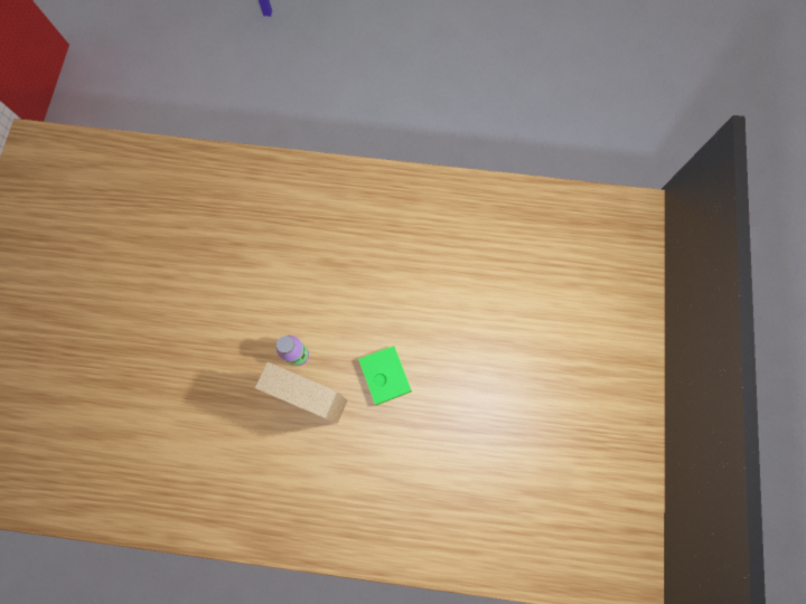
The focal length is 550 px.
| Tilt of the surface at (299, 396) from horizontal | 0° |
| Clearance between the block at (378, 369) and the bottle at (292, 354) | 4.0 inches |
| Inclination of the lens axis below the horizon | 75° |
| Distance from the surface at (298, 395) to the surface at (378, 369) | 7.8 inches |
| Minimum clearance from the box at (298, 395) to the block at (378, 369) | 1.8 inches |
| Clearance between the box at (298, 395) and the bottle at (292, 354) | 0.8 inches |
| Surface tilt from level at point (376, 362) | 0° |
